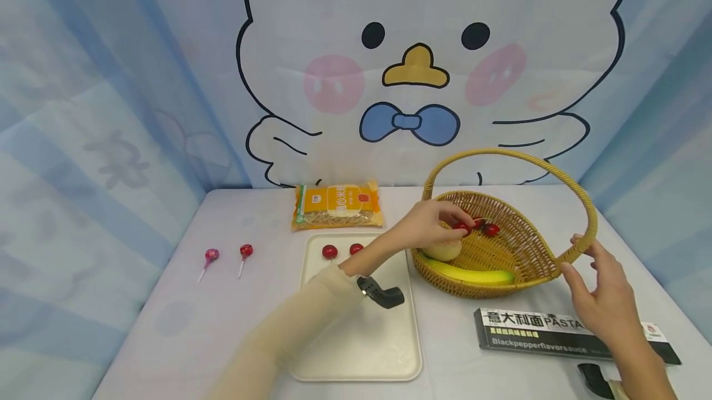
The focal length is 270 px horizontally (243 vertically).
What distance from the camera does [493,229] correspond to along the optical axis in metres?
0.59

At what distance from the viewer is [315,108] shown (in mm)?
536

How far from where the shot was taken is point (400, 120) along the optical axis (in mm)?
593

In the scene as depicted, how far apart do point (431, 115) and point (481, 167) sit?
236 millimetres

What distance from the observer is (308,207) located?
0.65 meters

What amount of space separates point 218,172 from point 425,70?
0.58 metres

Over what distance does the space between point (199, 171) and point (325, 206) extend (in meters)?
0.35

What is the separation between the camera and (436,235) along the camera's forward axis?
0.42 metres

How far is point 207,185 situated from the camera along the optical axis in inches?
29.09

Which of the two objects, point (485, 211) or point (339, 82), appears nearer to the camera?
point (339, 82)

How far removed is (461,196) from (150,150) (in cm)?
65.5

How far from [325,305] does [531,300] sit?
40.6 centimetres

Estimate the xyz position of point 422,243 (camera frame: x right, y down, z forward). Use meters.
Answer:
(0.106, 0.070, 0.415)

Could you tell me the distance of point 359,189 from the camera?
68.7cm

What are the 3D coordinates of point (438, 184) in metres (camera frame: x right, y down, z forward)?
(0.238, -0.056, 0.754)

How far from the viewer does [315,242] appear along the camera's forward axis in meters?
0.61

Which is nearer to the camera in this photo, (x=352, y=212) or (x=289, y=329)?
(x=289, y=329)

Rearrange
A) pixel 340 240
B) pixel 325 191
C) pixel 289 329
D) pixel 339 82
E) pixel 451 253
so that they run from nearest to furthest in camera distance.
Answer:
pixel 289 329 < pixel 339 82 < pixel 451 253 < pixel 340 240 < pixel 325 191

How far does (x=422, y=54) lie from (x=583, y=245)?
0.43 metres

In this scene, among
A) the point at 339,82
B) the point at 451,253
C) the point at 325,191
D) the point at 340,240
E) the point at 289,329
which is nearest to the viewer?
the point at 289,329

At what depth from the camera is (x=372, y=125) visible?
58.9 cm

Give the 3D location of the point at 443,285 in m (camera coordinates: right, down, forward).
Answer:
(0.165, 0.169, 0.494)

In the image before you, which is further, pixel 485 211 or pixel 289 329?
pixel 485 211
